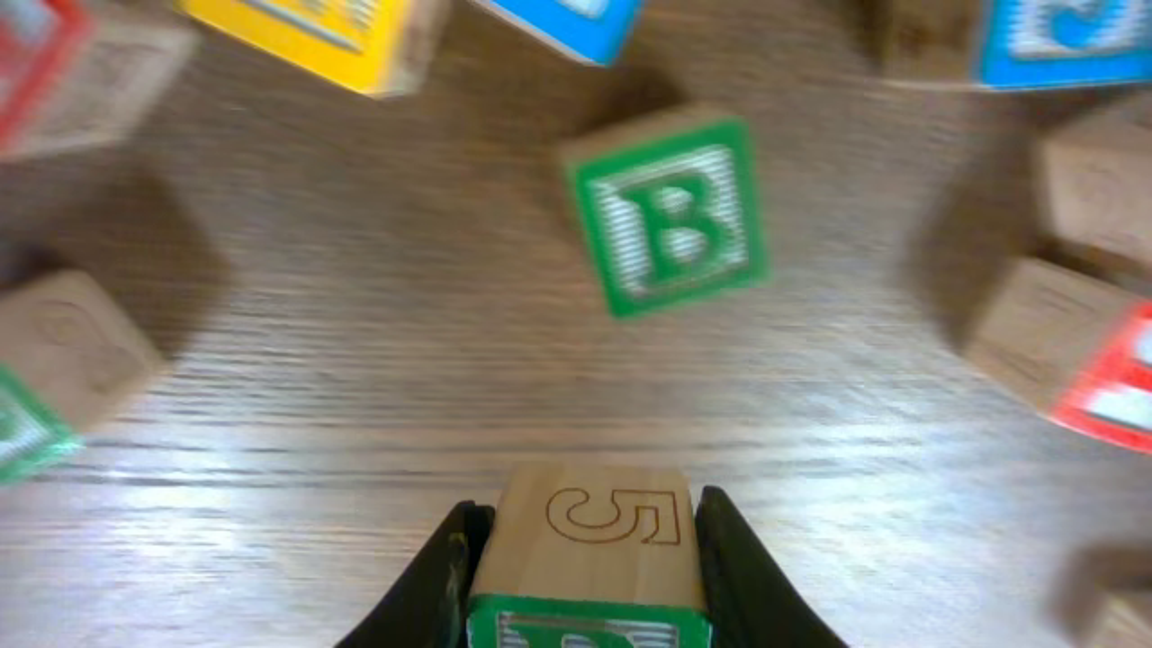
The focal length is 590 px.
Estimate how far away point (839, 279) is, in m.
0.140
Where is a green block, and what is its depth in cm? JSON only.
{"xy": [513, 621], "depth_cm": 7.2}
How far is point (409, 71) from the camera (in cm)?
11.7
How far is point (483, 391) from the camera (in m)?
0.147
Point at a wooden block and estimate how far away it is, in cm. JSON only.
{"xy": [362, 42], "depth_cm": 8.8}
